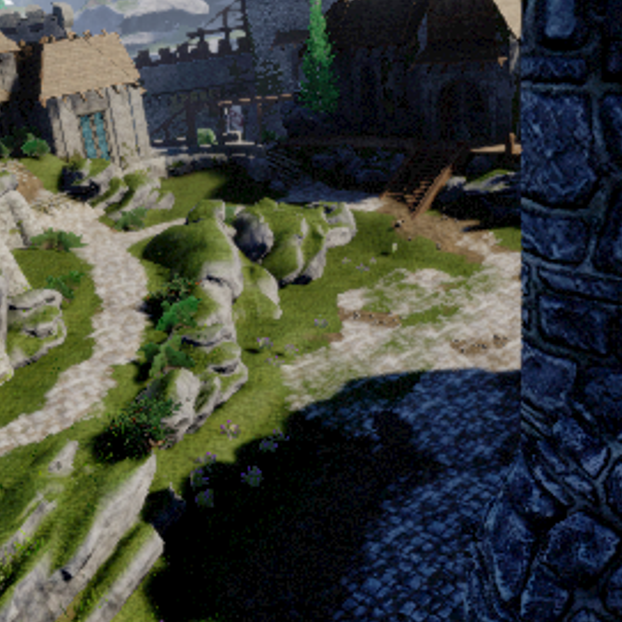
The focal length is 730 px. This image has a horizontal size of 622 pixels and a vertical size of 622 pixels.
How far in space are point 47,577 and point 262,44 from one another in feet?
202

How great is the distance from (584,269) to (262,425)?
68.1ft

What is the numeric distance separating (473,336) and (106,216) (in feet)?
73.0

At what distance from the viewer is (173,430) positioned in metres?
21.6

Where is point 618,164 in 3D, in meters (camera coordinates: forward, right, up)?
(4.80, 1.90, 0.93)

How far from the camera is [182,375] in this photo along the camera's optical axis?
2394 cm

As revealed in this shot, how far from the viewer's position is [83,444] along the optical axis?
2147 cm

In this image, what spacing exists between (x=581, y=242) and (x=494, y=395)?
70.4 feet

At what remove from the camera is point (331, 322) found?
3232 cm

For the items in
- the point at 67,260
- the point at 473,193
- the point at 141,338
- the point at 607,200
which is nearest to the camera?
the point at 607,200

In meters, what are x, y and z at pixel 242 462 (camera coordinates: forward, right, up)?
(23.33, -2.28, -4.75)

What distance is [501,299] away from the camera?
33229 millimetres

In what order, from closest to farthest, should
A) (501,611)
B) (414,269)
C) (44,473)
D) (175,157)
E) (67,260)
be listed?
1. (501,611)
2. (44,473)
3. (67,260)
4. (414,269)
5. (175,157)

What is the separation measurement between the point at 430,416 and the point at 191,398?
316 inches

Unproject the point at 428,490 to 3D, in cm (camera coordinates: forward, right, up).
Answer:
(2184, 326, -512)

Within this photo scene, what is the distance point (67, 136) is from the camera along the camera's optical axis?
45.3 m

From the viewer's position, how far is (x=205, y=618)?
1791 centimetres

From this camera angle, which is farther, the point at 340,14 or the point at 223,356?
the point at 340,14

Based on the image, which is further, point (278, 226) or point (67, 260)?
point (278, 226)

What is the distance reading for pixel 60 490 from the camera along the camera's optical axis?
18938mm

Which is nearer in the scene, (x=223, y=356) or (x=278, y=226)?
(x=223, y=356)

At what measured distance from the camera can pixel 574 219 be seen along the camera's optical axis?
16.8 feet

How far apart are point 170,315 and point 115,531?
446 inches
